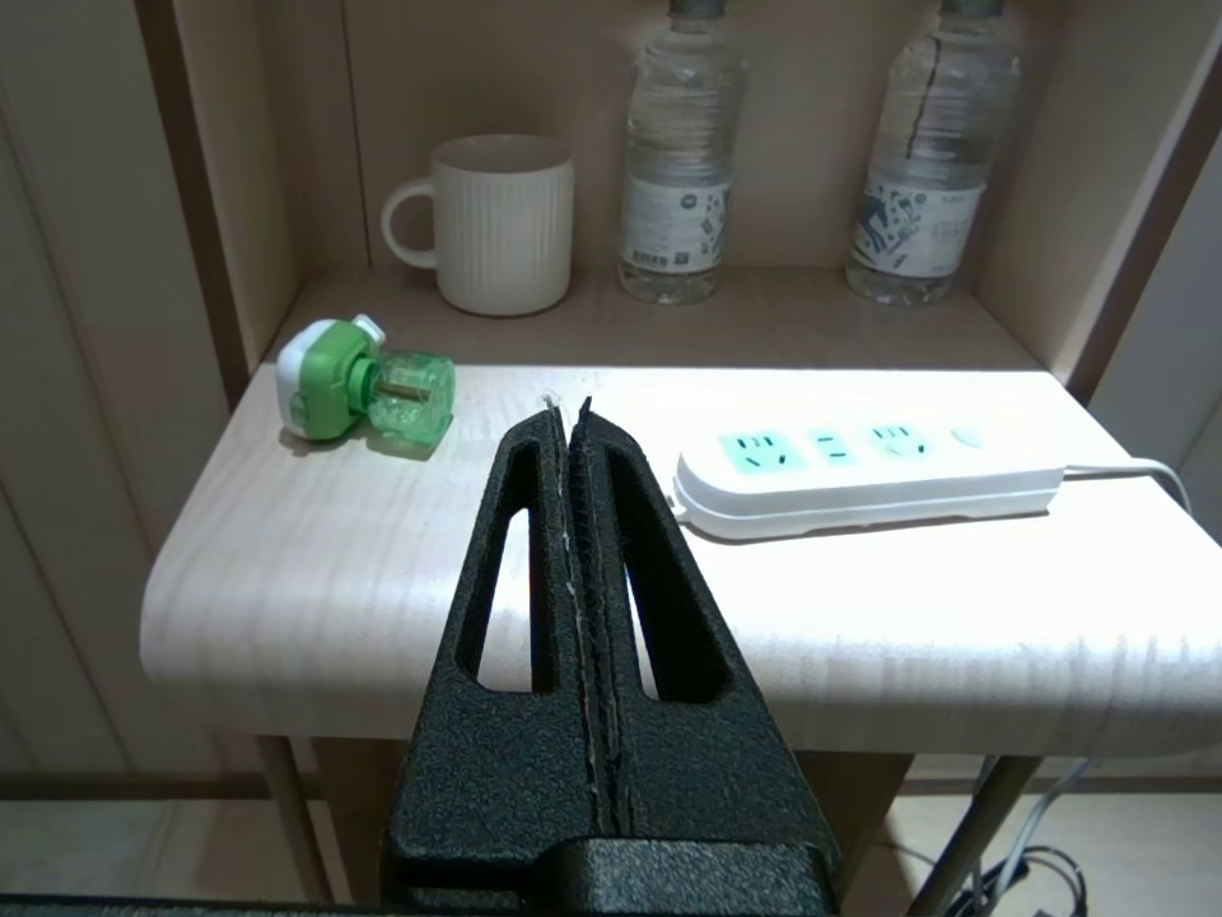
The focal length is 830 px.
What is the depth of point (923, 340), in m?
0.511
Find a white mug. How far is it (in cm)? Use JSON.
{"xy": [499, 180], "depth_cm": 48.9}
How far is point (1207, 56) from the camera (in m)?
0.366
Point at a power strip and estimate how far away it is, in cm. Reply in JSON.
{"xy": [772, 482], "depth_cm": 35.6}
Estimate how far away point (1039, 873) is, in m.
0.948
